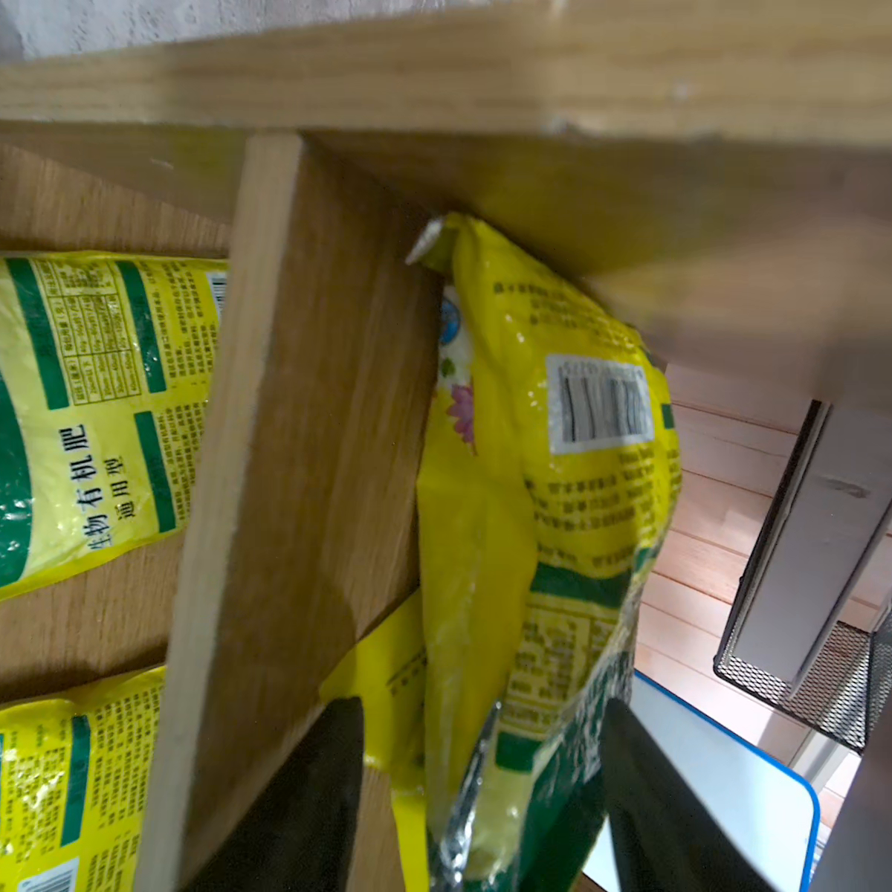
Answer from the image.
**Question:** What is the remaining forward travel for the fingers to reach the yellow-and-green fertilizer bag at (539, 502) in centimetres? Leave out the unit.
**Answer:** 1.0

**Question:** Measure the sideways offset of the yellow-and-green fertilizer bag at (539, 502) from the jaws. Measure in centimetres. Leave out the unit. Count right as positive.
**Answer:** +0.9

